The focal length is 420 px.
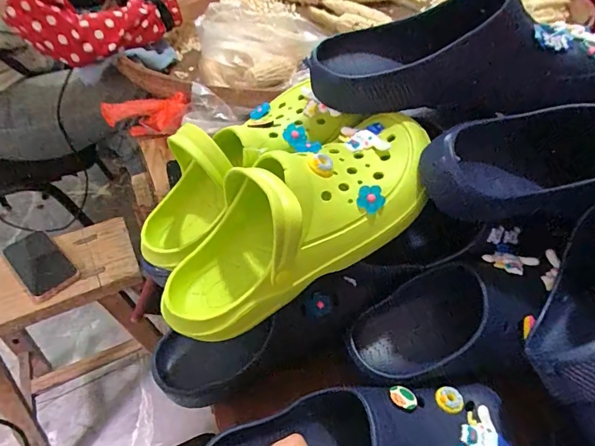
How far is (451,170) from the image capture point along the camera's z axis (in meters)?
0.346

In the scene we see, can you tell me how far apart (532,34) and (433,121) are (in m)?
0.111

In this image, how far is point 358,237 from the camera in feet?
1.182

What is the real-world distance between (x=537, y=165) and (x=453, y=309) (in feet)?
0.529

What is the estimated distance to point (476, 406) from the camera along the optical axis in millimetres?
381

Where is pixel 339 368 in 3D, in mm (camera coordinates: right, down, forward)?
(44, 155, 442)

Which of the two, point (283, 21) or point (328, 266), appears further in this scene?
point (283, 21)

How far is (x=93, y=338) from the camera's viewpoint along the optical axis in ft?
4.267

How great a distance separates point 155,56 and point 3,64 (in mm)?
408

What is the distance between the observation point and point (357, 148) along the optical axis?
39.5 centimetres

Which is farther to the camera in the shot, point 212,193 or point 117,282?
point 117,282

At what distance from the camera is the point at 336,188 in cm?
36.1

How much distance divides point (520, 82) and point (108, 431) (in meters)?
1.158

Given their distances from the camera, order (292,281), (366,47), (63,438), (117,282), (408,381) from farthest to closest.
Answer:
(63,438), (117,282), (366,47), (408,381), (292,281)

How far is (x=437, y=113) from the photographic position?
1.399 feet

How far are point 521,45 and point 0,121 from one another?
3.839ft

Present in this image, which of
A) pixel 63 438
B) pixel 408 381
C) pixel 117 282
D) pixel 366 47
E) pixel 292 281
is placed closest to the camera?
pixel 292 281

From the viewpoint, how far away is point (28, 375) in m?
0.976

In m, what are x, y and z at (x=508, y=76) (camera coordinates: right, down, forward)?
(0.201, -0.140, 0.396)

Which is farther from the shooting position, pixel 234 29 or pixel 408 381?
pixel 234 29

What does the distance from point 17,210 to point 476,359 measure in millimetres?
1889

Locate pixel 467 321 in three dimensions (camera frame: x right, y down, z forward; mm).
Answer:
(174, 101, 426)

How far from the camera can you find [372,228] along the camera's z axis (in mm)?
362
